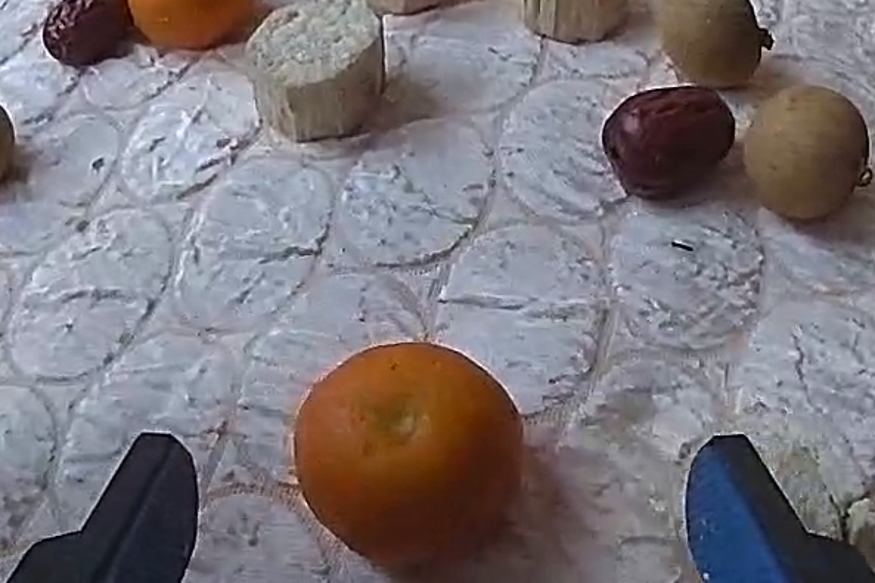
Does the orange at (409,453) fall short of being as close to the camera as the red date? no
Seen from the reverse side of a transparent slide of this photo, which side of the red date is the orange at (409,453) on: right or left? left
With a depth crop keeping only points farther than some threshold, which of the orange at (409,453) or the red date could be kept while the other is removed? the red date
If objects were handed over in order from the top of the image to the bottom, which of the orange at (409,453) or the red date would be handed over first? the red date
From the camera's view, to catch the orange at (409,453) before it topples sideways into the red date, put the support on its right or left side? left
Scanning this photo from top to bottom, which of the red date or the orange at (409,453) do you reach last? the orange
